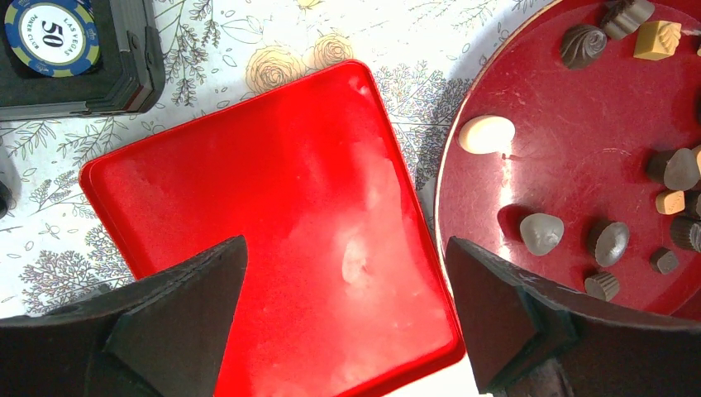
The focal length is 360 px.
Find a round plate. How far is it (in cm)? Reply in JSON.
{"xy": [609, 112], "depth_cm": 26.9}
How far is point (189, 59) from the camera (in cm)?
22.6
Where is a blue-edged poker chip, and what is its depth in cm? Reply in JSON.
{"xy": [50, 25], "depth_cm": 17.1}
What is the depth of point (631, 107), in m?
0.271
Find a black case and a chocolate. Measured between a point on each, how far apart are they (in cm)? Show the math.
Black case: pixel (117, 88), depth ≈ 17.7 cm
Chocolate: pixel (583, 45), depth ≈ 24.0 cm
Difference in the image plane ≈ 28.0 cm
Depth difference = 24.0 - 17.7 = 6.3 cm
Straight-line distance = √(difference in the image plane² + depth difference²) = √(28.0² + 6.3²) = 28.7 cm
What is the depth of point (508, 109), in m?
0.258
